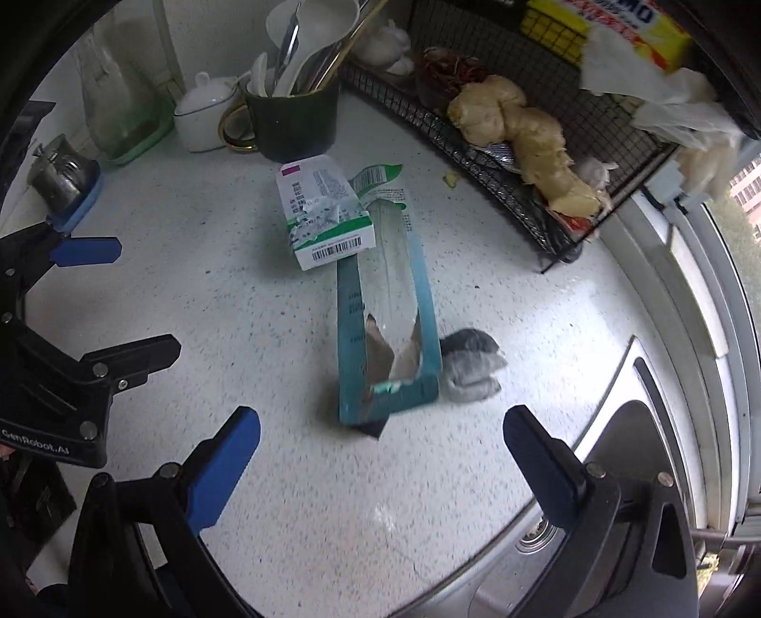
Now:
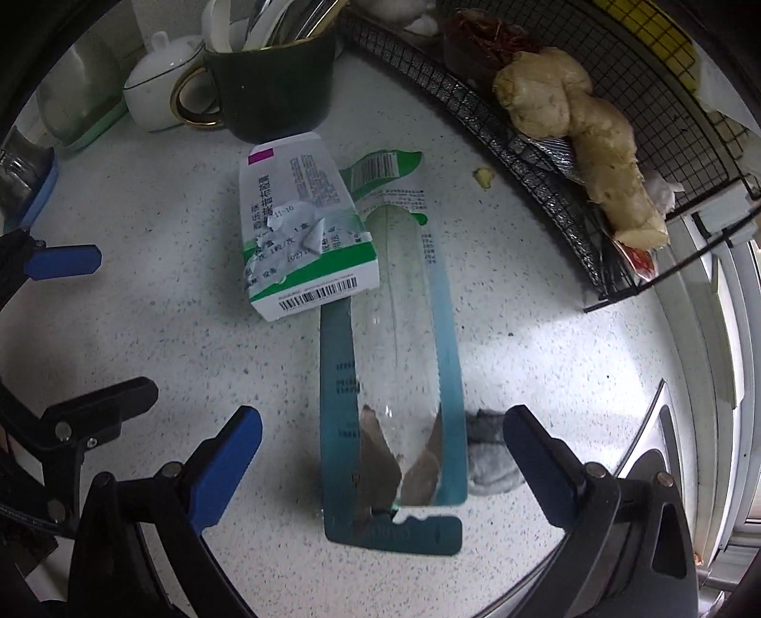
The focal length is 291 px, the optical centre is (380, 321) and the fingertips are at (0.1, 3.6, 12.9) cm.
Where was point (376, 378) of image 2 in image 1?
[375, 307]
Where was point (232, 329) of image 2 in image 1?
[272, 285]
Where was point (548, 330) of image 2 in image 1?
[509, 285]
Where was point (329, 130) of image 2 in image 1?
[337, 153]
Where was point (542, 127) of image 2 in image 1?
[483, 137]
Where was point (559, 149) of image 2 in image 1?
[501, 151]
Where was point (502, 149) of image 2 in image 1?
[462, 157]
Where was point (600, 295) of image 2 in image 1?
[550, 257]
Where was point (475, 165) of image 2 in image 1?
[444, 172]
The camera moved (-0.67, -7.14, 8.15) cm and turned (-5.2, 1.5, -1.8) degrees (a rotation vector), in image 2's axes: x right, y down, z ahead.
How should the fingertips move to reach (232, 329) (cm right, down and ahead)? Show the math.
Match in image 1: (272, 285)
Lens distortion: small
Without the rotation = (272, 285) rotated by (5.2, -1.5, 1.8) degrees = (263, 254)
Shift in y = 254 − 329 = -75 px
Pixels from centre = 254 − 321 = -67 px
Depth = (focal length × move down − pixels from centre × move ahead) ÷ shift = (291 × (-7.14) − (-67) × 8.15) ÷ (-75) = (-2077.74 − (-546.05)) ÷ (-75) = -1531.69 ÷ (-75) = 20.4 cm
Right of the camera ≈ -11.4 cm
Down from the camera ≈ 0.6 cm
From the fingertips = (right, down, depth) − fingertips = (-11.4, 0.6, 20.4) − (0.1, 3.6, 12.9) = (-11.5, -3.0, 7.5) cm
If I closed now, would that point be between the fingertips? no
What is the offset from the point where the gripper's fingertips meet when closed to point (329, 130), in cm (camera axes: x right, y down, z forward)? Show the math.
Match in image 1: (337, 153)
Lens distortion: too large to triangulate
Estimated depth ≈ 21.8 cm
Right of the camera ≈ -4.6 cm
Down from the camera ≈ -17.1 cm
From the fingertips = (right, down, depth) − fingertips = (-4.6, -17.1, 21.8) − (0.1, 3.6, 12.9) = (-4.7, -20.7, 8.9) cm
If I closed now, would that point be between the fingertips? no
